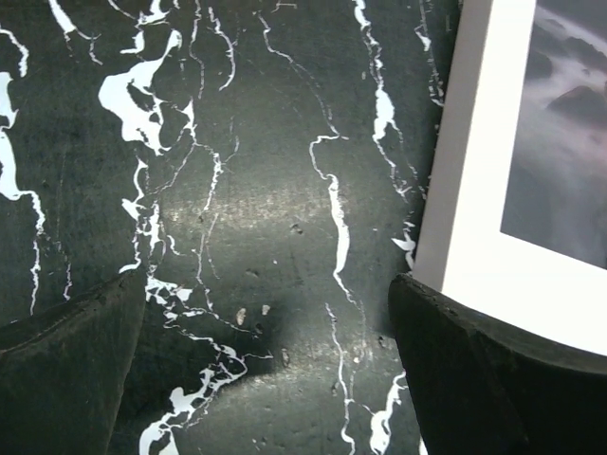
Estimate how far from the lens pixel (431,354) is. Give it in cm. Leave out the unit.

11.3

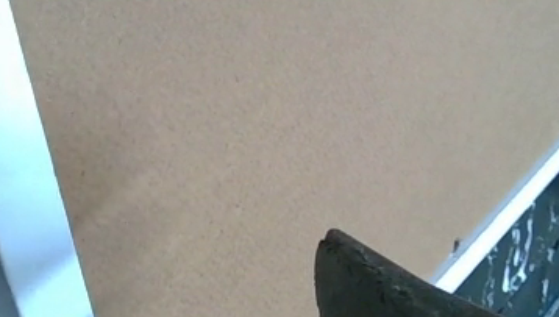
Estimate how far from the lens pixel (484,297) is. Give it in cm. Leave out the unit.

49.0

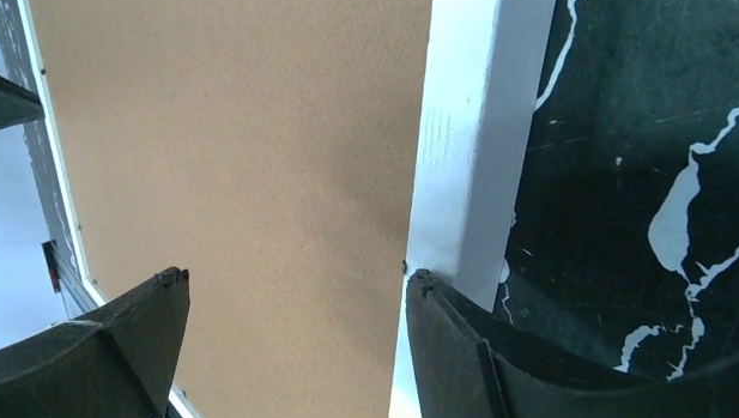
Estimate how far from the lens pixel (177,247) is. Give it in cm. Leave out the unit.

30.6

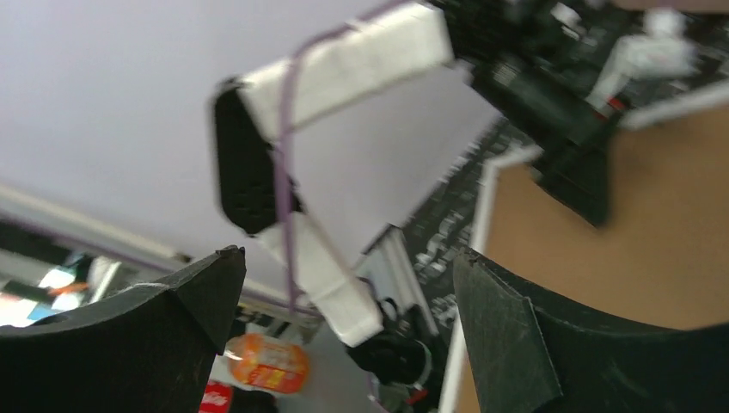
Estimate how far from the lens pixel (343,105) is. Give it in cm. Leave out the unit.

34.7

